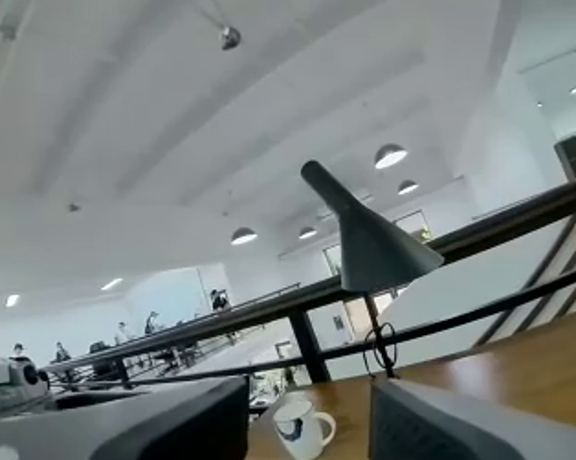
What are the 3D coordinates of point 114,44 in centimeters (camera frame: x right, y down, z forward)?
(-180.9, -192.9, 237.4)

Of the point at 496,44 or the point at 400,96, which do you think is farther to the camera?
the point at 400,96

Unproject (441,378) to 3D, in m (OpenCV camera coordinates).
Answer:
(0.389, 0.378, 0.590)

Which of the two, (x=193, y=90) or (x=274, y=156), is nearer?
(x=193, y=90)

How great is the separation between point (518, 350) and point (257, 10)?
3.551 metres

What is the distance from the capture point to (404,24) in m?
3.261

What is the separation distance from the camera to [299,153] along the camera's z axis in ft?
18.508

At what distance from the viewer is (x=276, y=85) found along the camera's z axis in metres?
3.849

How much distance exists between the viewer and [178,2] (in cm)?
224.1

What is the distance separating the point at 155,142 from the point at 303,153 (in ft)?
9.420

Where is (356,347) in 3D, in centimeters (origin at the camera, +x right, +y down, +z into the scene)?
(23.6, 40.7, 89.3)

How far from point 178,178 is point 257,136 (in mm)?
1729

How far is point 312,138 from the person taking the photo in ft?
17.662

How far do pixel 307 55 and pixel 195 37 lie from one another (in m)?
1.519

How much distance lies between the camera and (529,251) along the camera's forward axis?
68.73 inches

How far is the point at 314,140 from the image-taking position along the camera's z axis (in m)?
5.450

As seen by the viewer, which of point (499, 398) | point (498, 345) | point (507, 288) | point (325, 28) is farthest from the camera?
point (325, 28)

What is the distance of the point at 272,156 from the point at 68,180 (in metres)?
3.706

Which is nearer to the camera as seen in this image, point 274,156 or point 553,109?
point 553,109

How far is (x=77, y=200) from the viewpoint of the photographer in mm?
4093

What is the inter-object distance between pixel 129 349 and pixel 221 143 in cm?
385.6

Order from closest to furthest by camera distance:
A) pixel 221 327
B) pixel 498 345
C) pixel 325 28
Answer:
pixel 498 345 → pixel 221 327 → pixel 325 28

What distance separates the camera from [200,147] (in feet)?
15.030
